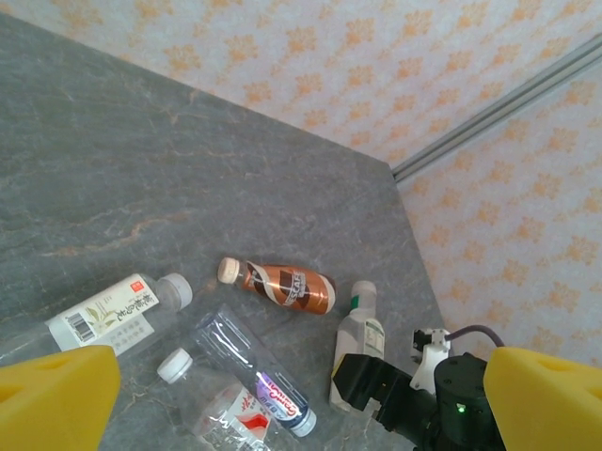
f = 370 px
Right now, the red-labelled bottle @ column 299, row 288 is 40.3 centimetres from the gripper tips.
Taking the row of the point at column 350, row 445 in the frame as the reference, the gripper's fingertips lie above it.
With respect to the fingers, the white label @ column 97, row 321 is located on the left.
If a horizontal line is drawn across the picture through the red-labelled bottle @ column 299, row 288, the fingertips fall below it.
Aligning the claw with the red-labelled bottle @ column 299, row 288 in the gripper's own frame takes 0.2 centimetres to the left and 21.8 centimetres down.
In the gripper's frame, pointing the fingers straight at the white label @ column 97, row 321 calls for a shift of 18.0 centimetres to the left and 14.5 centimetres down.
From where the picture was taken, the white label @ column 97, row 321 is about 32.4 centimetres away.
